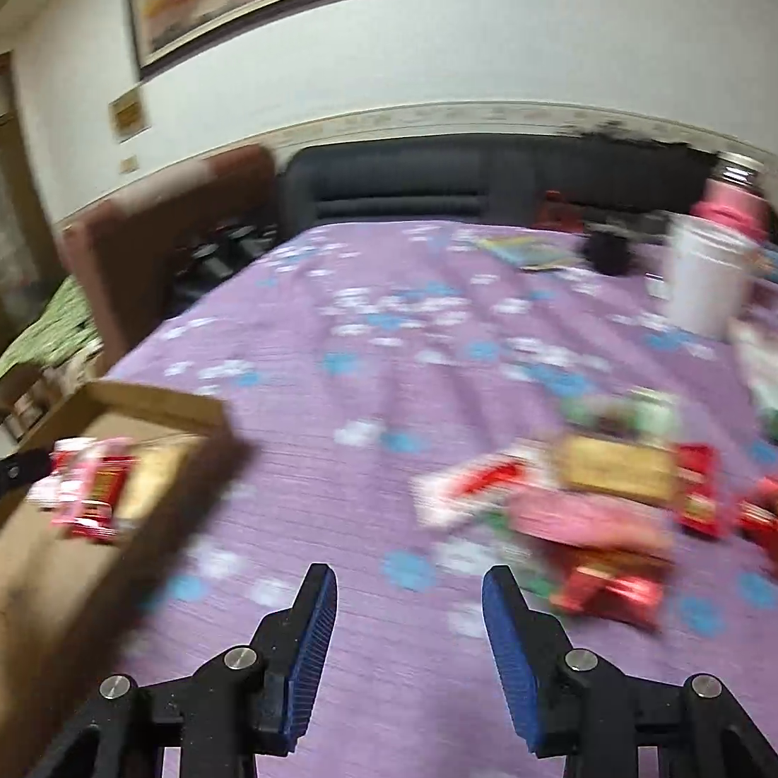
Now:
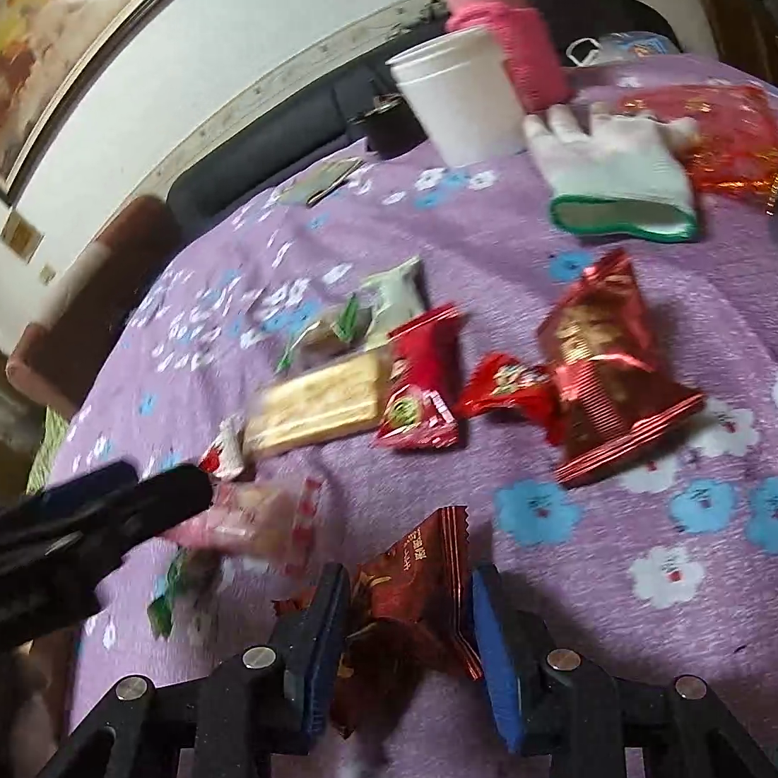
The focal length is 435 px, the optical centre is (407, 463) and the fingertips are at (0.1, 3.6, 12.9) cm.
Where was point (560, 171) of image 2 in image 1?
[764, 384]
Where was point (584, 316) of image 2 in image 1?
out of view
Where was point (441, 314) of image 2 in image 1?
[712, 451]
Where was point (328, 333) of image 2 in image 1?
[619, 416]
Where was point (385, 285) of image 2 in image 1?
[666, 406]
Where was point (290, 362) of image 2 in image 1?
[578, 421]
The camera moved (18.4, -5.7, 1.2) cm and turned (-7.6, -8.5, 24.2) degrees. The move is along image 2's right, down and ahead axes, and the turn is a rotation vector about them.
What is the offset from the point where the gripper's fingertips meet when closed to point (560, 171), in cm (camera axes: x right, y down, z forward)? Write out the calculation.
Same point in image 1: (764, 384)
Lens distortion: too large to triangulate
Estimated depth ≈ 19.4 cm
Right of the camera ≈ 8.6 cm
Down from the camera ≈ -16.5 cm
From the fingertips = (right, down, depth) − fingertips = (8.6, -16.5, 19.4) − (0.1, 3.6, 12.9) = (8.5, -20.1, 6.5) cm
Between the fingers? no
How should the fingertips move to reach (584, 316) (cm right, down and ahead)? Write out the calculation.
Same point in image 1: out of view, so can't triangulate
Estimated depth ≈ 12.4 cm
Right of the camera ≈ 5.6 cm
Down from the camera ≈ -4.6 cm
From the fingertips = (right, down, depth) − fingertips = (5.6, -4.6, 12.4) − (0.1, 3.6, 12.9) = (5.5, -8.2, -0.5) cm
Between the fingers? no
